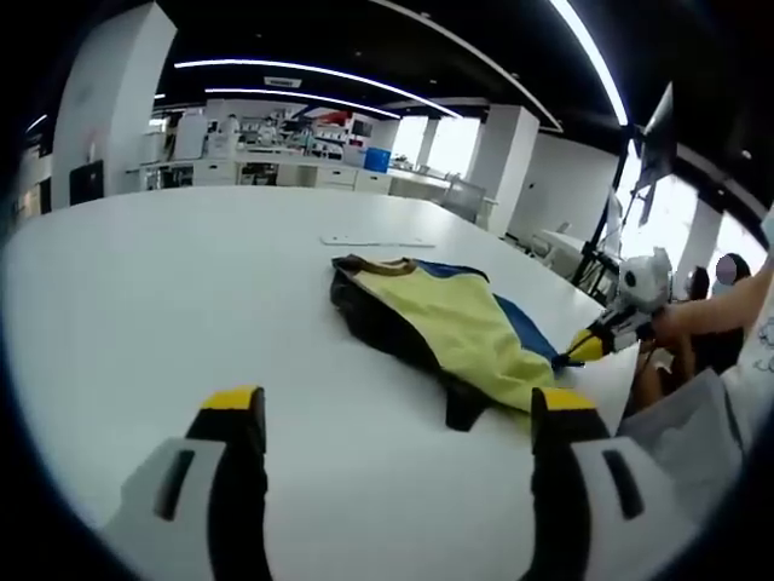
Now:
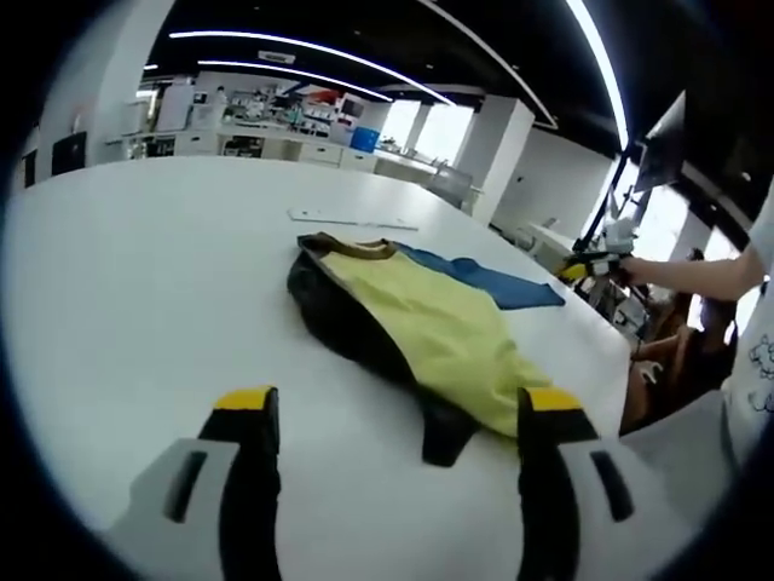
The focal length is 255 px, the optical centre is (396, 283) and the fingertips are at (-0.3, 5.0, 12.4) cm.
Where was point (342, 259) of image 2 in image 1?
[371, 276]
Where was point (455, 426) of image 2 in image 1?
[471, 399]
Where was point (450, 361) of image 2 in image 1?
[466, 351]
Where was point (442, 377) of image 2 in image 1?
[460, 364]
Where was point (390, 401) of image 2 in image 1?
[417, 383]
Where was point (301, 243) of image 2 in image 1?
[336, 265]
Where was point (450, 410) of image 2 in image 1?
[467, 388]
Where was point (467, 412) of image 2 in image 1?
[481, 390]
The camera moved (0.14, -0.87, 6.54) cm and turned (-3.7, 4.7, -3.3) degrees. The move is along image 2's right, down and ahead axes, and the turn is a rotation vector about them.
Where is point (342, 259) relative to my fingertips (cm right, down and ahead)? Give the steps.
In image 1: (371, 276)
Lens distortion: small
With the camera's turn undone = (371, 276) rotated by (3.7, -4.7, 3.3) degrees = (350, 257)
Disparity in x = 350 - 342 = 8 px, too small to triangulate
Depth by eye ~ 34.4 cm
Right of the camera = (x - centre x) * depth / focal length = (342 - 396) * 34.4 / 255 = -7.3 cm
Down from the camera = (y - centre y) * depth / focal length = (259 - 283) * 34.4 / 255 = -3.2 cm
From the fingertips = (right, down, depth) - fingertips = (-7.3, -3.2, 34.4) - (-0.3, 5.0, 12.4) = (-7.0, -8.2, 22.0) cm
Between the fingers? no
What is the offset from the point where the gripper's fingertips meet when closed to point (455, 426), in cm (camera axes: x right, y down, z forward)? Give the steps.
In image 1: (471, 399)
Lens distortion: too large to triangulate
Depth by eye ~ 17.5 cm
Right of the camera ~ 4.6 cm
Down from the camera ~ 11.3 cm
From the fingertips = (right, down, depth) - fingertips = (4.6, 11.3, 17.5) - (-0.3, 5.0, 12.4) = (4.9, 6.3, 5.1) cm
Between the fingers? no
